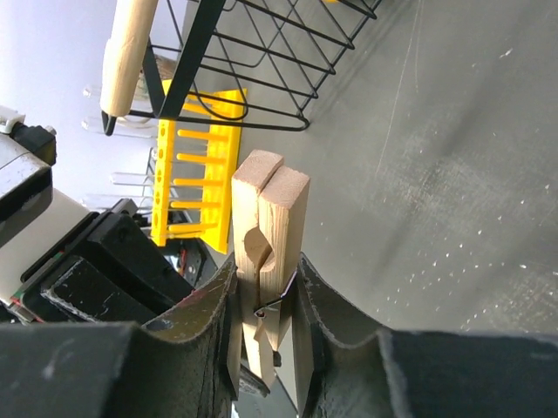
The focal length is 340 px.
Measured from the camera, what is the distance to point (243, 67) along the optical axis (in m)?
0.473

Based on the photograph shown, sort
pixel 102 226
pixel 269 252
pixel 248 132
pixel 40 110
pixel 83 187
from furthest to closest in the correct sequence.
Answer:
pixel 83 187
pixel 40 110
pixel 248 132
pixel 102 226
pixel 269 252

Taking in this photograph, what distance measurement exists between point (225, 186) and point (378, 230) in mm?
266

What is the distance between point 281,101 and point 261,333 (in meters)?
0.321

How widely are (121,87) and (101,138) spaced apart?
63.6 cm

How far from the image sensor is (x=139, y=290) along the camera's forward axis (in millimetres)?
183

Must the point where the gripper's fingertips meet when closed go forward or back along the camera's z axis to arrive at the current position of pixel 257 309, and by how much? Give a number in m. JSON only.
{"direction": "back", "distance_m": 0.029}

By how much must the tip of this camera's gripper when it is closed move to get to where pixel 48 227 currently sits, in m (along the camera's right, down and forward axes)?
(-0.113, -0.012, 0.022)

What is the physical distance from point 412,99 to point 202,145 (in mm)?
381

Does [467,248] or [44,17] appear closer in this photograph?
[467,248]

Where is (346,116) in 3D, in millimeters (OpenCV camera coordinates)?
(63, -88, 315)

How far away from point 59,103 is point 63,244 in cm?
65.6

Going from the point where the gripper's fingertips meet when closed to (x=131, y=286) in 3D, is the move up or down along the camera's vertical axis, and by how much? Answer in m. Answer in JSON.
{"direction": "down", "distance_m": 0.020}

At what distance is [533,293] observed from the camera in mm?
195

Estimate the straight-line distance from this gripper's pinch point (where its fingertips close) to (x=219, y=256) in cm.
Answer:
39.5

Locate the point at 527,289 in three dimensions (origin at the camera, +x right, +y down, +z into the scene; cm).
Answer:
(14.5, 4.5, 19.7)

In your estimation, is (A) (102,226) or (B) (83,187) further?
(B) (83,187)

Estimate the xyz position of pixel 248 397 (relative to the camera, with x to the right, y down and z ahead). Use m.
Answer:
(-0.039, 0.243, 0.444)

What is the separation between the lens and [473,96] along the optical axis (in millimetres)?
222

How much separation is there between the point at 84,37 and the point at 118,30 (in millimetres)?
584

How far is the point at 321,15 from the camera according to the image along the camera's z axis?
336mm

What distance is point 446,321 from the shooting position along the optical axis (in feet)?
0.774

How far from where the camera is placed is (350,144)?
1.023ft

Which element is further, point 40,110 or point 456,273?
point 40,110

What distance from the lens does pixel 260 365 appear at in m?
0.161

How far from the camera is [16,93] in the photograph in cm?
64.2

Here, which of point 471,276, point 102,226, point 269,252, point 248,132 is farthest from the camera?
point 248,132
